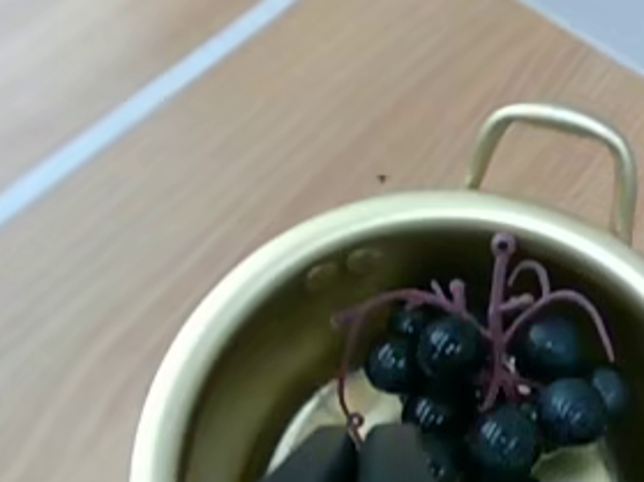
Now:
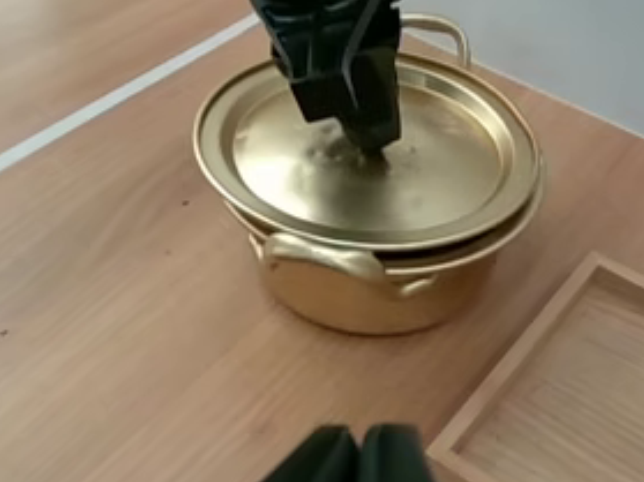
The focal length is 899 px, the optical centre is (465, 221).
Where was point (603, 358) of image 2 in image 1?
out of view
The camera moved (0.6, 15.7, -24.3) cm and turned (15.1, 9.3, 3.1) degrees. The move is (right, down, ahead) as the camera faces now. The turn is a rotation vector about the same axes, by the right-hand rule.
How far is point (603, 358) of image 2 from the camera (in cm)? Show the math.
In image 1: out of view, so can't triangulate
Depth ≈ 44.9 cm
